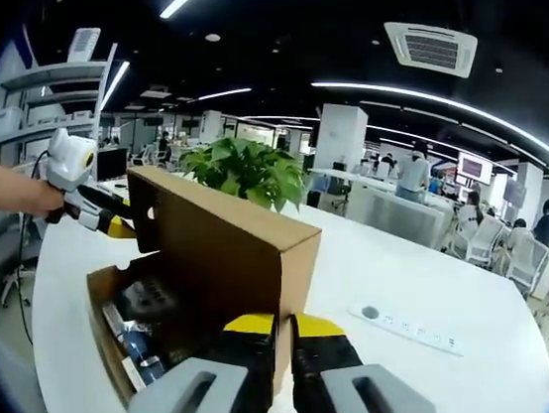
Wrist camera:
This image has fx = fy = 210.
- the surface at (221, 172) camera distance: 56.2 centimetres
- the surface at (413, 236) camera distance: 85.6 centimetres
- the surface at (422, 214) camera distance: 81.2 centimetres
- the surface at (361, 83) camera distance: 331.9 centimetres
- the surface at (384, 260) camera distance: 60.4 centimetres
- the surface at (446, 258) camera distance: 63.9 centimetres
